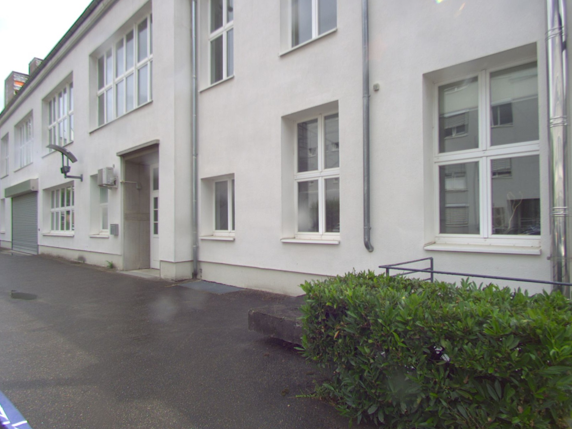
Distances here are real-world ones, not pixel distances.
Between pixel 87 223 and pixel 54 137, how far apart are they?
22.5 feet

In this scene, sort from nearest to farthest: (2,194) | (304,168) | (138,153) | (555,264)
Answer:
(555,264), (304,168), (138,153), (2,194)

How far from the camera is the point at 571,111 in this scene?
3.94m

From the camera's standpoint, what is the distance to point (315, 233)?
772 cm

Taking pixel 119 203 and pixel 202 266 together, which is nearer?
pixel 202 266

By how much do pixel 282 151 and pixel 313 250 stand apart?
1978 millimetres

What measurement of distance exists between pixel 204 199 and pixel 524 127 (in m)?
6.80

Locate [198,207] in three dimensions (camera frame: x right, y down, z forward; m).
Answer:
(-2.19, -0.16, 8.92)

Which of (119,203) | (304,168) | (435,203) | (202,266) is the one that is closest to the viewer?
(435,203)

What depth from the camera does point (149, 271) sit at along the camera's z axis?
11.2 metres

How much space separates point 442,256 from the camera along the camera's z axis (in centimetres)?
495

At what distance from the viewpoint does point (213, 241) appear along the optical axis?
8.41 metres

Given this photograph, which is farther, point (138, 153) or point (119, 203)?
point (119, 203)

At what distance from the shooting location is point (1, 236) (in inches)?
960

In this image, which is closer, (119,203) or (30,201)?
(119,203)

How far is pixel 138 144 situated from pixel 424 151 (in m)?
7.84

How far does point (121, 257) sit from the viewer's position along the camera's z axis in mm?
10799

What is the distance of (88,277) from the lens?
34.0ft

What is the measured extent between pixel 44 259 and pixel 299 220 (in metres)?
14.7

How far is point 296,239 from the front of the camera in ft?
23.7

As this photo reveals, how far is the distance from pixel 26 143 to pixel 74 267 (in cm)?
1253

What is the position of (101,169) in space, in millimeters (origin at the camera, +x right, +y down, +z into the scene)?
(-6166, -1455, 11841)

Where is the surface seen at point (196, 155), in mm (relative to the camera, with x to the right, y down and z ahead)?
(-2259, -1438, 8968)
